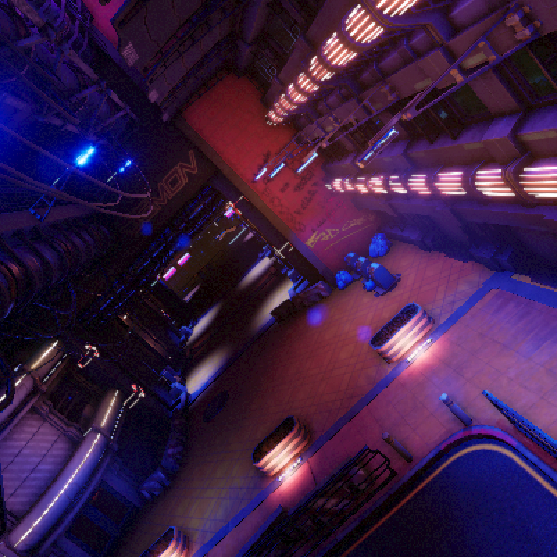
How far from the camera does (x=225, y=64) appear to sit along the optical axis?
21.7m

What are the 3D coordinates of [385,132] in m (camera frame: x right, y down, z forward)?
(1.61, -2.25, 7.00)

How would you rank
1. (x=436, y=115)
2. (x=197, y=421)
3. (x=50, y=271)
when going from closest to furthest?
(x=436, y=115), (x=50, y=271), (x=197, y=421)

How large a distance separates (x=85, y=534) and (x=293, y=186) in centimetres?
2006

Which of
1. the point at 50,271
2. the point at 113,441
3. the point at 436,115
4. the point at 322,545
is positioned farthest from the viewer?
the point at 113,441

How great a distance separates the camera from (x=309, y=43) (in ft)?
43.3

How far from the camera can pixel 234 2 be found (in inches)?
560

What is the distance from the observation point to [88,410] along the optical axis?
24.2 m

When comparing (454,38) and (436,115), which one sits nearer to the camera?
(454,38)

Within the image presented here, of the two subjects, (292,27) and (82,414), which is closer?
(292,27)

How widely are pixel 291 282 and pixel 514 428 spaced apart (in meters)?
21.9

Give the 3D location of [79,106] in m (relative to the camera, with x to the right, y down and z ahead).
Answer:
(-6.90, -5.95, 14.73)

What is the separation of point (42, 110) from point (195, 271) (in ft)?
212

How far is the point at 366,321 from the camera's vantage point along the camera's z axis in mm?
20066

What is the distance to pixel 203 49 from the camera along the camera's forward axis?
16.3 metres

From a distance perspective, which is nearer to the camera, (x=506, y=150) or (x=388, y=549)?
(x=506, y=150)

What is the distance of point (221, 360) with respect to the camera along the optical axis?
30.7 metres

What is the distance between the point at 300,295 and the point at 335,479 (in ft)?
47.9

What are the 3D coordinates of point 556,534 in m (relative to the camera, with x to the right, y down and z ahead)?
(5.24, 4.88, 9.05)

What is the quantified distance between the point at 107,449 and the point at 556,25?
2355 cm

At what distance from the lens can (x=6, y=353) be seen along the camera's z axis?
22.7m

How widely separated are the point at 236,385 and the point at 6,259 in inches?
625

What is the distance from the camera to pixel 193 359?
36176mm
